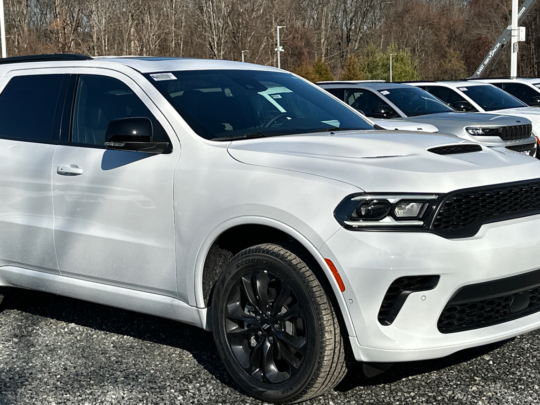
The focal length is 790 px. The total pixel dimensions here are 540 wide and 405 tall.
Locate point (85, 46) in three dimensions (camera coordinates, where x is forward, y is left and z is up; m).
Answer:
(62.44, 14.70, 12.40)

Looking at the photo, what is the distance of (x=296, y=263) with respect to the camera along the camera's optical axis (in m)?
3.79

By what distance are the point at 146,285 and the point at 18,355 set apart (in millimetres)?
1094

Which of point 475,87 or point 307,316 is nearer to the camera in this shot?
point 307,316

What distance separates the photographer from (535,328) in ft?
13.1

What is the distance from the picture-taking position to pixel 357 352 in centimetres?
371

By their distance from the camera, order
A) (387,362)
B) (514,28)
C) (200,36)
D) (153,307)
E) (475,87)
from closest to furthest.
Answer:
(387,362)
(153,307)
(475,87)
(514,28)
(200,36)

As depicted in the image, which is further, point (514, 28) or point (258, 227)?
point (514, 28)

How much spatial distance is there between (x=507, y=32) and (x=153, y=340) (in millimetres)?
31355

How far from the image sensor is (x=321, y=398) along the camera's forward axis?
4.13 metres

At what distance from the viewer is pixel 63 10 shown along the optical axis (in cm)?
6366

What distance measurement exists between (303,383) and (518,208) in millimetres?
1375

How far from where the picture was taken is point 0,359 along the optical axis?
4.88 m

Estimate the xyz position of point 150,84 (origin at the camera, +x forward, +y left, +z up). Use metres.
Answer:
(4.70, 0.72, 0.71)

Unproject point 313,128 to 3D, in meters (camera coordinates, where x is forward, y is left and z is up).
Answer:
(4.84, -0.27, 0.45)

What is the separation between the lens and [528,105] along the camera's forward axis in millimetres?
15734

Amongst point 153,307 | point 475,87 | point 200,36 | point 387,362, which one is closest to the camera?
point 387,362

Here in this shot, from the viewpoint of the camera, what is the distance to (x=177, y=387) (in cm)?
431

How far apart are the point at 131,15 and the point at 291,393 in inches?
2699

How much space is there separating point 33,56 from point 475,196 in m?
3.49

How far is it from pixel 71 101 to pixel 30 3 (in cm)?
6526

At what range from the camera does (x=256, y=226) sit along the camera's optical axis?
4075 millimetres
